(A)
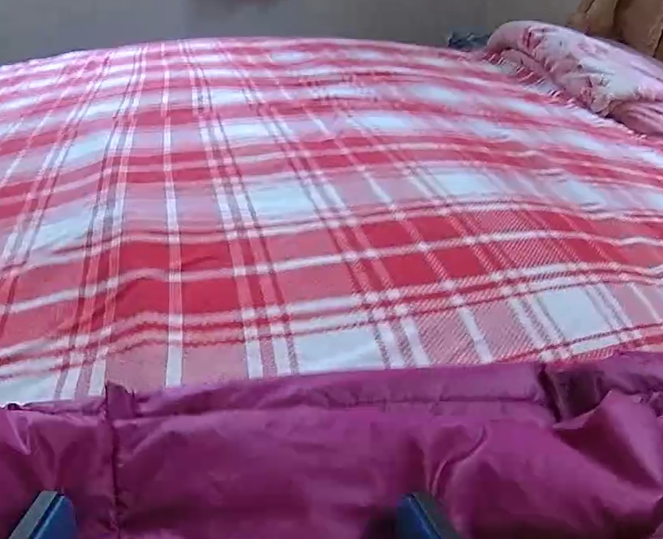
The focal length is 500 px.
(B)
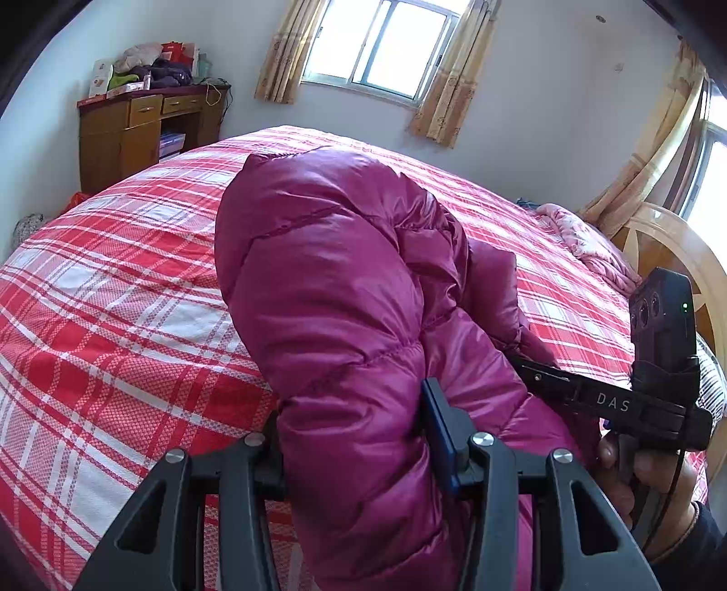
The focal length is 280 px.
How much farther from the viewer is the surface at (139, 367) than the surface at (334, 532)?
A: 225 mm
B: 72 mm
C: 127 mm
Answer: B
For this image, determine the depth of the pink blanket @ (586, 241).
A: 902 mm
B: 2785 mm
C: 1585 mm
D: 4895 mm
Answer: A
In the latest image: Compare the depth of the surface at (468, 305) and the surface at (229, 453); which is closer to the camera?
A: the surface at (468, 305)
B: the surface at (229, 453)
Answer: B
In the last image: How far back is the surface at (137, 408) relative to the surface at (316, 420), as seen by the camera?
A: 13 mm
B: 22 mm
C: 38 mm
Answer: C
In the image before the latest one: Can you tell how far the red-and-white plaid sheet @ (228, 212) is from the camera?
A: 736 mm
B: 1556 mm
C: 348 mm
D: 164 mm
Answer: C
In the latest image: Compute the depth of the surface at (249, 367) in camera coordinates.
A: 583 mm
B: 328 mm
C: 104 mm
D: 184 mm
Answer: D
